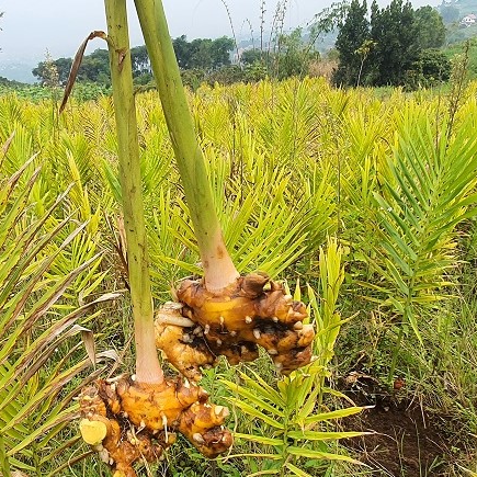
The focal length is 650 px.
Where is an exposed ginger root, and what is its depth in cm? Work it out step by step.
Pixel: (234, 326)
Opposite edges: (155, 327), (310, 325)
Apparent span = sqrt((310 - 155)^2 + (327 - 325)^2) = 155 px
Physical span ≈ 16.0 cm
Depth = focal length * physical span / apparent span = 650 * 16.0 / 155 = 67.1 cm
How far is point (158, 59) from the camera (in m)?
0.613
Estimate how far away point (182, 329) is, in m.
0.669
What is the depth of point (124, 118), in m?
0.622
